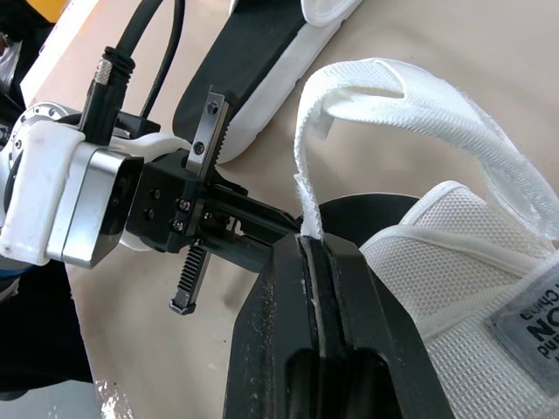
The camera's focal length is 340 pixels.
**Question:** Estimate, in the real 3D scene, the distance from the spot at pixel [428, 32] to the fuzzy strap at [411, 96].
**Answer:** 15.8 cm.

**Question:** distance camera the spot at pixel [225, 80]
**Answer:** 24.3 cm.

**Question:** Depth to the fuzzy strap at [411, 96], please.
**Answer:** 7.9 cm.

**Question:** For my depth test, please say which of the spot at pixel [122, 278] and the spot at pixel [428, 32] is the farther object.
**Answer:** The spot at pixel [122, 278].

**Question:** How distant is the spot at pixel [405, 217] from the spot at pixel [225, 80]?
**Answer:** 17.2 cm.

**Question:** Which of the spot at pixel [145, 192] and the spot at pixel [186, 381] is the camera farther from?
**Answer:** The spot at pixel [186, 381].

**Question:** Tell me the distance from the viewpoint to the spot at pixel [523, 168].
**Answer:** 9.0 cm.

